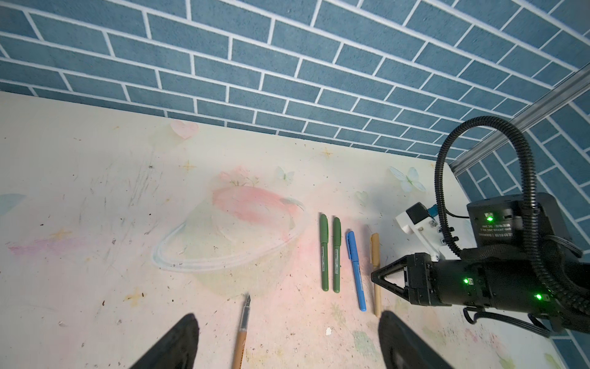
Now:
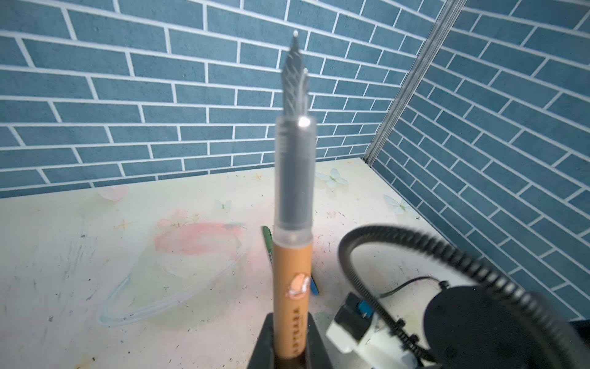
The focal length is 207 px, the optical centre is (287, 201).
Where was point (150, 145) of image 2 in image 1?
[229, 87]
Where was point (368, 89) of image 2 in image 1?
[507, 82]
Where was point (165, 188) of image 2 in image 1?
[231, 138]
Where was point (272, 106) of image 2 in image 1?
[375, 75]
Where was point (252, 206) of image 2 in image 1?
[314, 186]
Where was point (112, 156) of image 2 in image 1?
[190, 89]
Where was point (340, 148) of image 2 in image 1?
[429, 146]
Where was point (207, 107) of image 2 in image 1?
[301, 58]
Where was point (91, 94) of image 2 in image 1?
[185, 12]
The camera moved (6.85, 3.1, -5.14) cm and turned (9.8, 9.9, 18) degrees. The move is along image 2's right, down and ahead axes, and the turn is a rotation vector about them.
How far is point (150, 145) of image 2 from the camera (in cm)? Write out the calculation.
Same point in image 1: (229, 87)
Lens distortion: small, but non-square pixels can throw off triangulation
Depth by eye ≈ 45.5 cm
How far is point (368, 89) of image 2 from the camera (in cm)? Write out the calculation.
Same point in image 1: (507, 82)
Lens distortion: small, but non-square pixels can throw off triangulation
Depth by eye ≈ 63.9 cm
